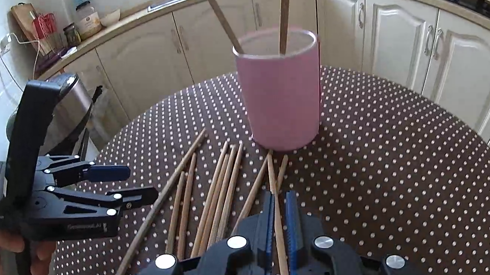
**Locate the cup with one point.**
(282,100)

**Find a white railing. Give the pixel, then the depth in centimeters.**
Not in view

